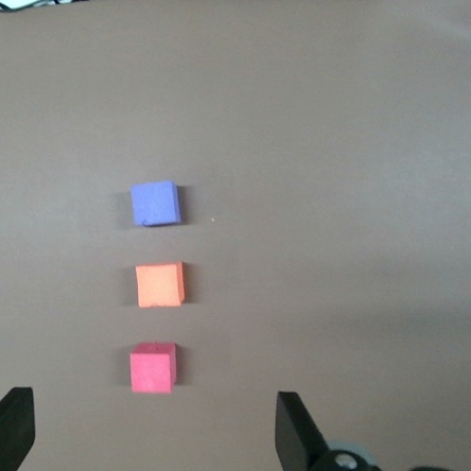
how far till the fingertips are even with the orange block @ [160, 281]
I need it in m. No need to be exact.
0.43 m.

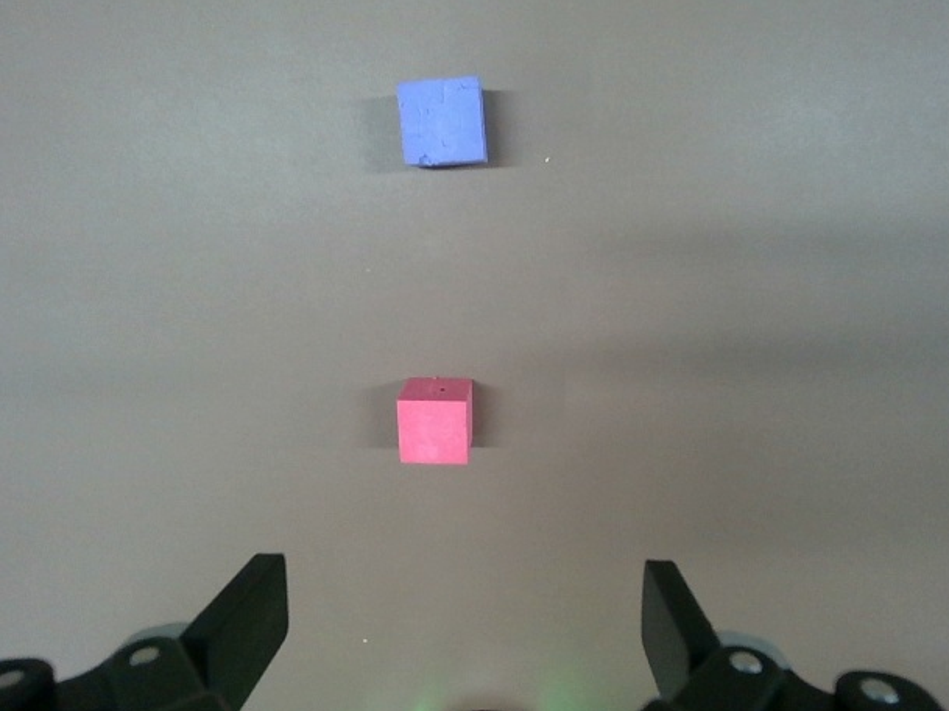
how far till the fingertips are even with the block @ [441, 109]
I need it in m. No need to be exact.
0.30 m.

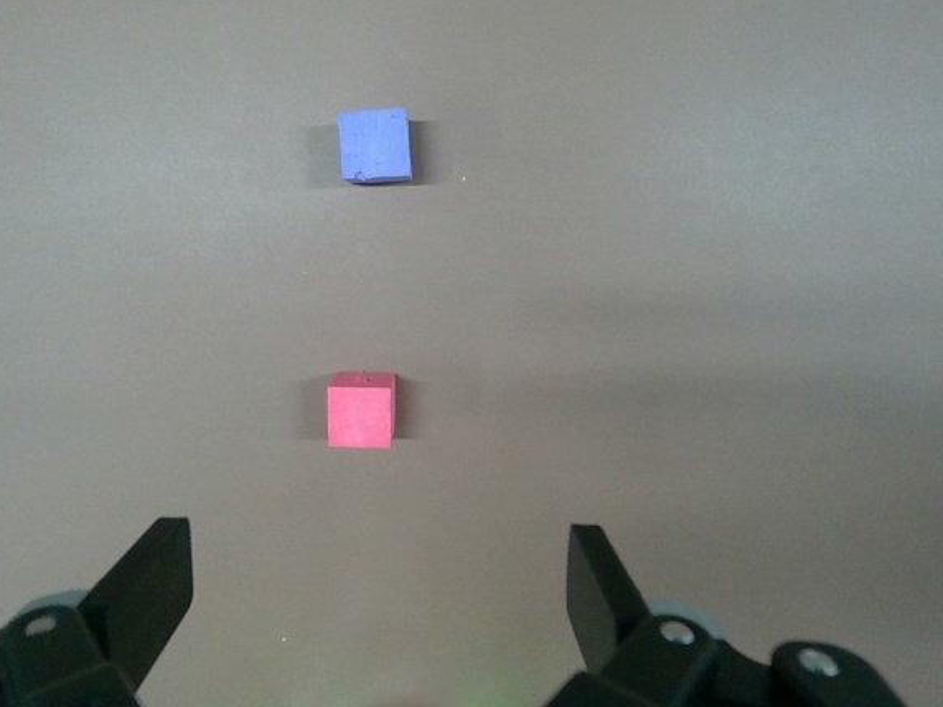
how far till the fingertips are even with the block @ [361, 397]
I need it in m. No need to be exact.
0.43 m.

